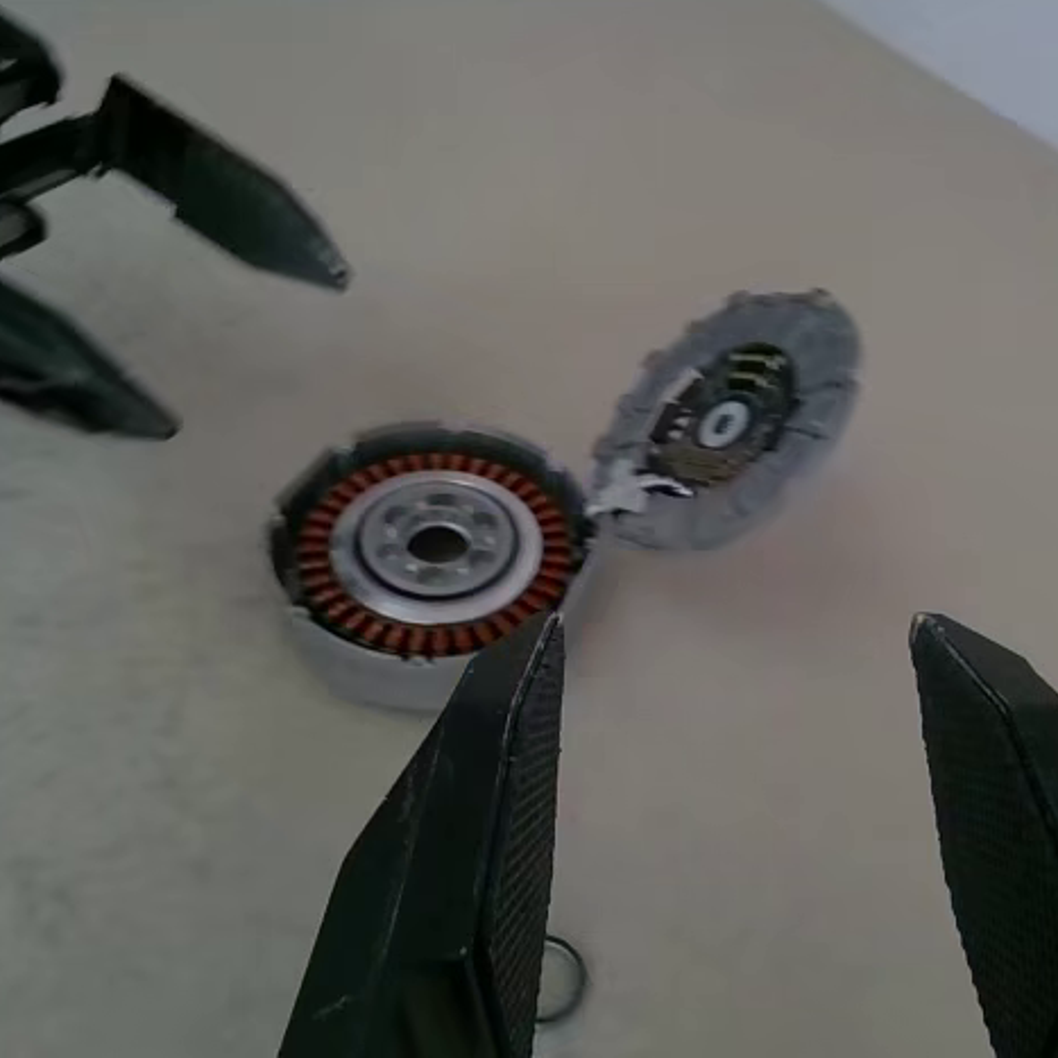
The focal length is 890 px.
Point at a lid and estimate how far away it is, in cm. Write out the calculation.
Position in the image: (737, 411)
Edge pixels: (618, 536), (835, 301)
Apparent size = sqrt((835 - 618)^2 + (536 - 301)^2) = 320 px
Physical size: about 8.6 cm
Depth = focal length * physical size / apparent size = 890 * 8.6 / 320 = 23.9 cm
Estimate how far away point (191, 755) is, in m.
0.210
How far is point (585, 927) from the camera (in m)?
0.198
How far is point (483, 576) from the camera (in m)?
0.232
